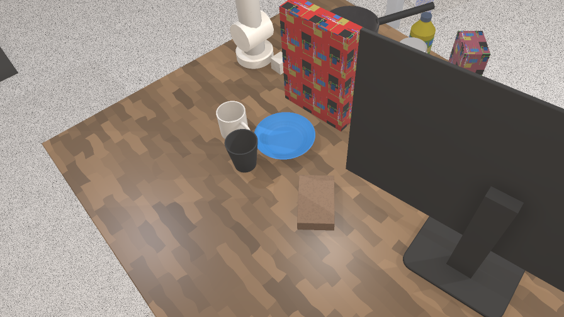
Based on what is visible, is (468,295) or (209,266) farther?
(209,266)

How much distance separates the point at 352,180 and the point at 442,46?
5.589 ft

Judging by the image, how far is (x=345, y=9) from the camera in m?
1.398

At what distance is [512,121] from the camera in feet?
2.111

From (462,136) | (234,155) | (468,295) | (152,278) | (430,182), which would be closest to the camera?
(462,136)

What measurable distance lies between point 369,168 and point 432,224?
0.700 ft

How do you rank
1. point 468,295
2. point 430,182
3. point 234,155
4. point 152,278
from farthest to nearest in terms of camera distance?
point 234,155, point 152,278, point 468,295, point 430,182

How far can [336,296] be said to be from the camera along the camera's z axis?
0.939m

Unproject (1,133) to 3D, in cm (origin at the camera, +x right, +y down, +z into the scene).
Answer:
(-142.6, -12.6, 227.9)

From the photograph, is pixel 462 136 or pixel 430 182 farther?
pixel 430 182

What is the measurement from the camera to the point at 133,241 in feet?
3.421

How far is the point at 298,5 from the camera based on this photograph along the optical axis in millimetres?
1051

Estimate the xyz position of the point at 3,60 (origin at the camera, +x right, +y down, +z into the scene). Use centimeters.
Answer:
(-152.6, -54.0, 245.6)

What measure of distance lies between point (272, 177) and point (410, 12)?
0.664 m

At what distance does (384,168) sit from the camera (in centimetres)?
91.7

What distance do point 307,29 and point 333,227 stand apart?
0.460 metres

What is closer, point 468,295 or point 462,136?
point 462,136

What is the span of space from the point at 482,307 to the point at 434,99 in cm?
46.5

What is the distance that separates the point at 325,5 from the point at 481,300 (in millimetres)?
1078

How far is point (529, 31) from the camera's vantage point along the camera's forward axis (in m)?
2.541

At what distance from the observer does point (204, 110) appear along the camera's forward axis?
1285 millimetres

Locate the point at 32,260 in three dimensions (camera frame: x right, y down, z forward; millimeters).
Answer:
(-1024, 420, 1839)

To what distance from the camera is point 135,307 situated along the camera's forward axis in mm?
1697
